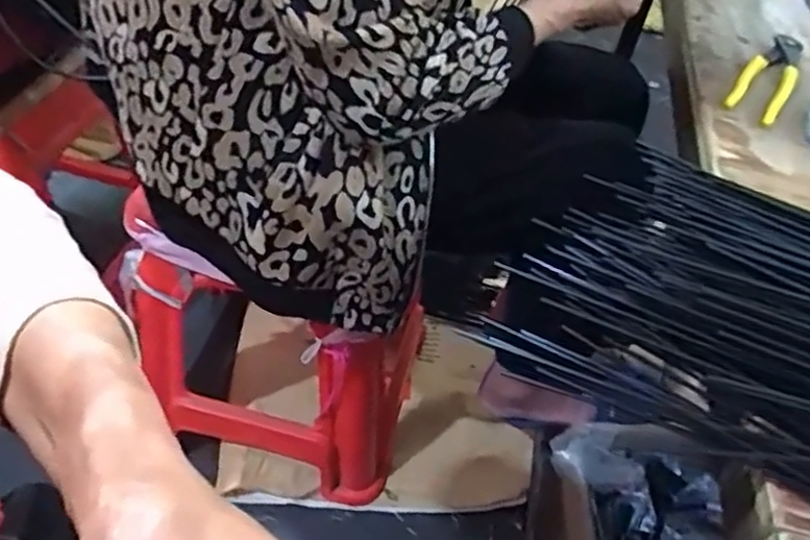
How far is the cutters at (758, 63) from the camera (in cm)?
64.4
